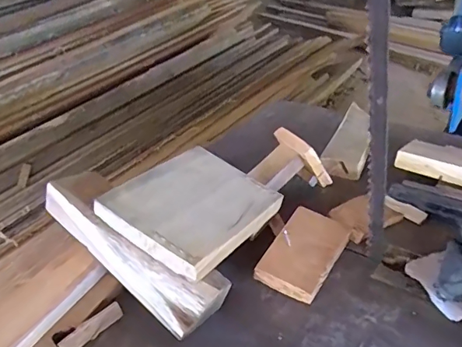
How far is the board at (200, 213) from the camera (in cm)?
52.5
